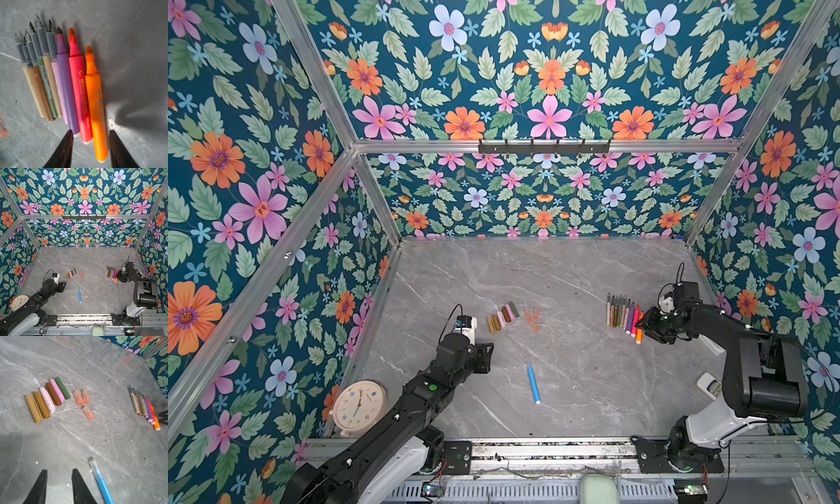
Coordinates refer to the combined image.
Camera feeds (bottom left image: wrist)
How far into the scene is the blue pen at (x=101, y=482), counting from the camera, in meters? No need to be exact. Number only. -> 0.20
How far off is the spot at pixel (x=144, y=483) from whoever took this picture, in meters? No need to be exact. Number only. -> 0.30
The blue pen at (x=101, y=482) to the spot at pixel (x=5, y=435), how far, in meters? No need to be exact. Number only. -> 0.20
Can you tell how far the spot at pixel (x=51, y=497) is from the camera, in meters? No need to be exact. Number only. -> 0.15
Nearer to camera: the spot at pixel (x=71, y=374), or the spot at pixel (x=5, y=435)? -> spot at pixel (x=5, y=435)
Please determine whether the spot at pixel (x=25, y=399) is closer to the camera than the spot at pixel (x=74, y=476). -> no
